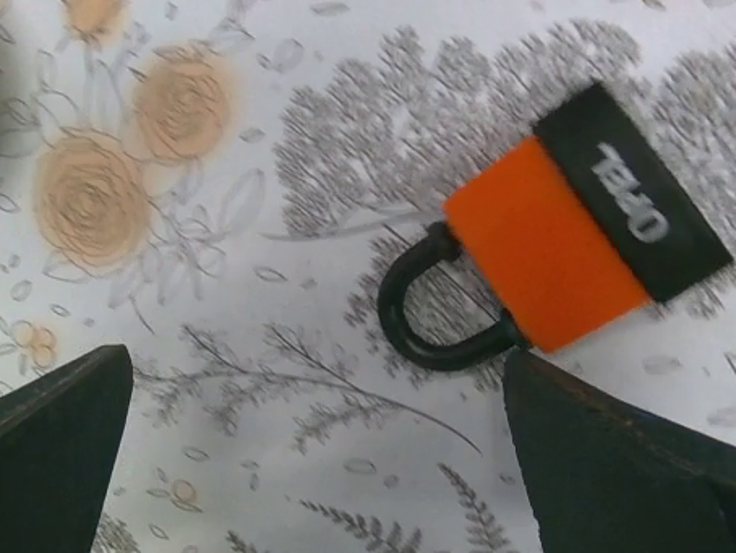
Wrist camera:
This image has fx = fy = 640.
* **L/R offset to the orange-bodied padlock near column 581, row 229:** right by 0.05 meters
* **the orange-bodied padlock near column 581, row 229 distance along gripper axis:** 0.01 meters
